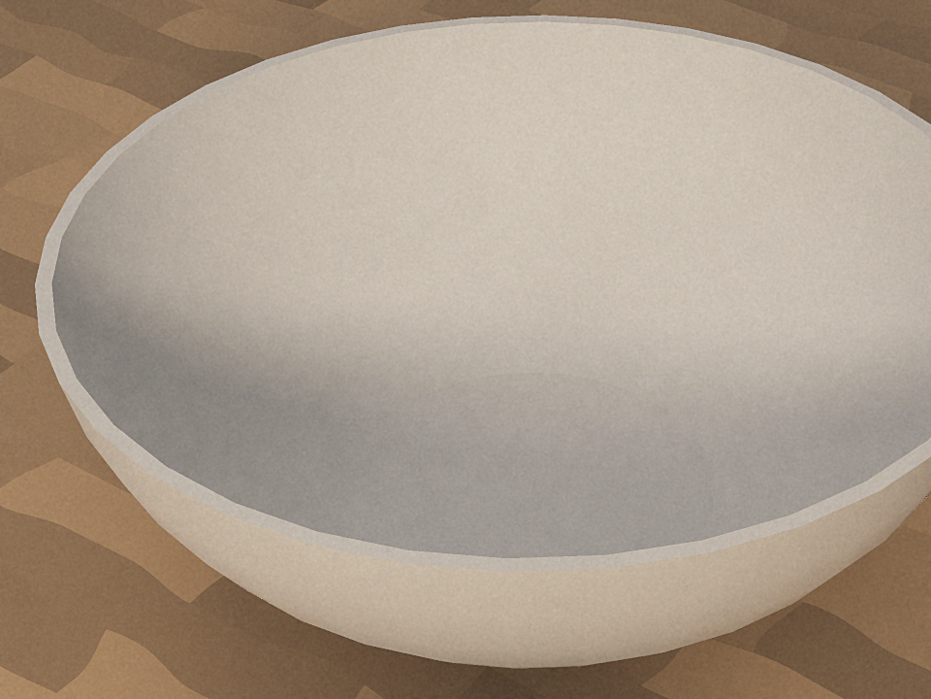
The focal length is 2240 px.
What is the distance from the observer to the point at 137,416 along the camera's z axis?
0.416 meters

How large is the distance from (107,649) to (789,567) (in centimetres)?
13.3

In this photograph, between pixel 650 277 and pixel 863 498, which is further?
pixel 650 277

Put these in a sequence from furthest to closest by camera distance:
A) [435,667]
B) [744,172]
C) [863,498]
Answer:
[744,172], [435,667], [863,498]

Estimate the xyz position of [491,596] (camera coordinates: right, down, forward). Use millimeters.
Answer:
(4, 38, 341)

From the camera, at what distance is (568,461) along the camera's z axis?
1.461ft

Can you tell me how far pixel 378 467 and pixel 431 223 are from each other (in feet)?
0.208

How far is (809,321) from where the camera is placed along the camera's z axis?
45.5 cm

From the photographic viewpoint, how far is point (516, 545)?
1.396 feet

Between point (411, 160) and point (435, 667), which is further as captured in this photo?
point (411, 160)

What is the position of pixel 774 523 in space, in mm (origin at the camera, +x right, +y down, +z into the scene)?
(47, 27, 343)

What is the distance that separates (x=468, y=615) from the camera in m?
0.346

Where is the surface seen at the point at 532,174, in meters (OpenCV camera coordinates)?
(0.015, -0.038, 0.485)

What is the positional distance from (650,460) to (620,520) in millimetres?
20

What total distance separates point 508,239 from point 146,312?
86 millimetres

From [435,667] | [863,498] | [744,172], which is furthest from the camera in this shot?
[744,172]

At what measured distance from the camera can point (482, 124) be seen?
0.484 meters

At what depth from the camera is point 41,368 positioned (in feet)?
1.581

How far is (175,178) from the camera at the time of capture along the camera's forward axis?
0.451 m

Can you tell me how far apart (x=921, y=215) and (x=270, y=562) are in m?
0.159

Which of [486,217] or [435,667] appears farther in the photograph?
[486,217]

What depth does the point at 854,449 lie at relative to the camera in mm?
426

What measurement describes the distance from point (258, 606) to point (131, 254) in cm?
7.4
